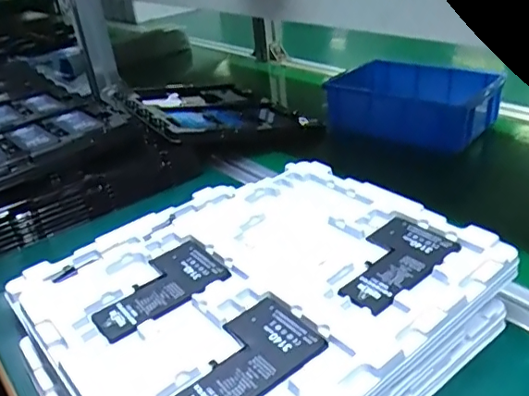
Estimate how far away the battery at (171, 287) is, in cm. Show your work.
Edge pixels: (94, 324), (213, 256)
Physical size ≈ 9.8 cm
Apparent size = √((213 − 94)² + (324 − 256)²) = 137 px
Focal length ≈ 530 px
Distance from the camera = focal length × physical size ÷ apparent size = 530 × 9.8 ÷ 137 = 37.9 cm
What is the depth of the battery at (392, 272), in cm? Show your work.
Edge pixels: (342, 296), (427, 229)
Physical size ≈ 7.6 cm
Apparent size = √((427 − 342)² + (296 − 229)²) = 108 px
Distance from the camera = focal length × physical size ÷ apparent size = 530 × 7.6 ÷ 108 = 37.3 cm
